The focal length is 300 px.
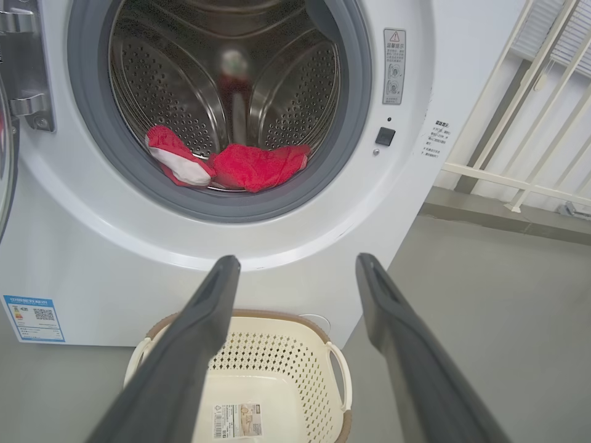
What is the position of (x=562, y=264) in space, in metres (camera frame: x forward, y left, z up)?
(1.425, -1.324, -0.211)

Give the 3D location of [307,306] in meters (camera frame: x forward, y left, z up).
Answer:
(0.523, -0.021, -0.151)

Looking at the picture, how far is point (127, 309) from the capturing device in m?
0.48

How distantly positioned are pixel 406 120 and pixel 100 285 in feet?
1.65

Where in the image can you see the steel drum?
(234, 80)

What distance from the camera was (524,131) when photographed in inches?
55.99

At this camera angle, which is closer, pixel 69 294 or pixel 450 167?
pixel 69 294

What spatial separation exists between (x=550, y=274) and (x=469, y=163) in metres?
0.63

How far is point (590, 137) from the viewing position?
139.6cm

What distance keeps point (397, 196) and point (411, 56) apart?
6.93 inches

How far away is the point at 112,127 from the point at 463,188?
5.332ft

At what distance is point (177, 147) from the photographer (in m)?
0.42

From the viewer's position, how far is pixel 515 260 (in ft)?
4.39

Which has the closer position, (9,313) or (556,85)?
(9,313)

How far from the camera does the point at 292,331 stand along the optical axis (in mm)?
534

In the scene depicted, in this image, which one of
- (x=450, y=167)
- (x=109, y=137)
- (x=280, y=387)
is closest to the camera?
(x=109, y=137)

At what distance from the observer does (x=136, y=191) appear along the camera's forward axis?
0.41 metres

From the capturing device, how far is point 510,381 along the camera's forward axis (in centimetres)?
77.6
